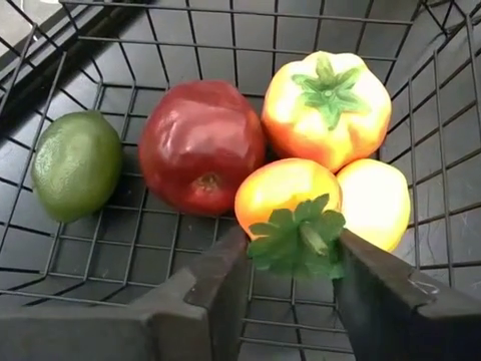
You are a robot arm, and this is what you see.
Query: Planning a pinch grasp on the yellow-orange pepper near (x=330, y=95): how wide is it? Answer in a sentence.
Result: The true width of the yellow-orange pepper near (x=330, y=95) is 7.3 cm.
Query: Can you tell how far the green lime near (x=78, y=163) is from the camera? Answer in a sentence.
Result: Seen from the camera, the green lime near (x=78, y=163) lies at a depth of 19.5 cm.
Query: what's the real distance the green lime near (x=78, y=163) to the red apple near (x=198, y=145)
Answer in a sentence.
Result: The vector from the green lime near (x=78, y=163) to the red apple near (x=198, y=145) has a length of 8.2 cm.
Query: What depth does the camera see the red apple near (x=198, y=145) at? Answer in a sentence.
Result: Looking through the camera, the red apple near (x=198, y=145) is about 17.1 cm away.
